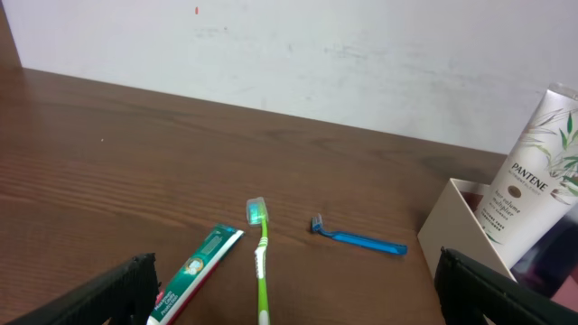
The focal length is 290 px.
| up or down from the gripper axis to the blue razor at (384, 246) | down |
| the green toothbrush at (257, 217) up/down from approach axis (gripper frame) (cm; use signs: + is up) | -12.8 |
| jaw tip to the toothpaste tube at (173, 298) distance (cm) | 17.4 |
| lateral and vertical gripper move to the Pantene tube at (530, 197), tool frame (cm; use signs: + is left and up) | -18.8, -5.2 |
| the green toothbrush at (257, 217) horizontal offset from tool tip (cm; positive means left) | +3.7 |
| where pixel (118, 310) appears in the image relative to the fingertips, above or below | below |
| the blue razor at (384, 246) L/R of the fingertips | right |
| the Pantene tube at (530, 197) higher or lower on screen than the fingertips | higher |
